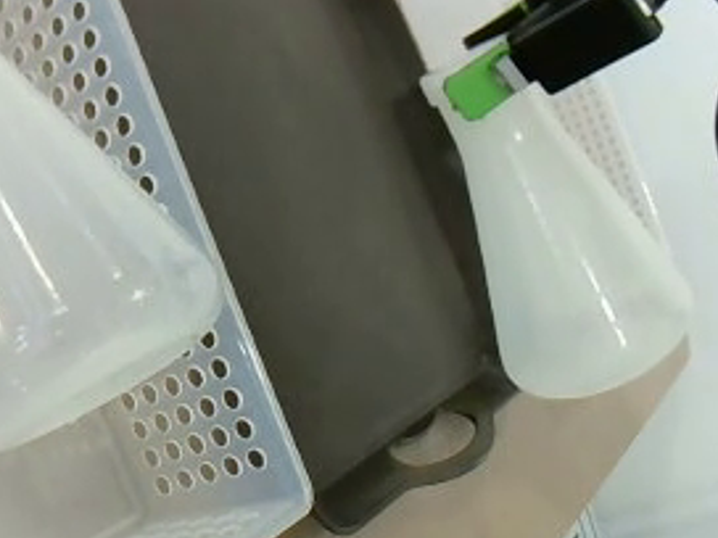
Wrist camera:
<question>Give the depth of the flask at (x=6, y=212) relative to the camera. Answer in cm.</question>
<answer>27 cm</answer>
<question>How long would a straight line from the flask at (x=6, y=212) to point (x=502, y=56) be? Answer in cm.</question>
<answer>22 cm</answer>
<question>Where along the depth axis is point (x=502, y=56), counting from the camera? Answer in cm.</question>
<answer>40 cm</answer>
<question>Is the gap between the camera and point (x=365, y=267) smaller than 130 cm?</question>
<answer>yes</answer>
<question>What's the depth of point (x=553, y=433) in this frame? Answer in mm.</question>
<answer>715 mm</answer>
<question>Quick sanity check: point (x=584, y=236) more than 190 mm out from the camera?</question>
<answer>yes</answer>
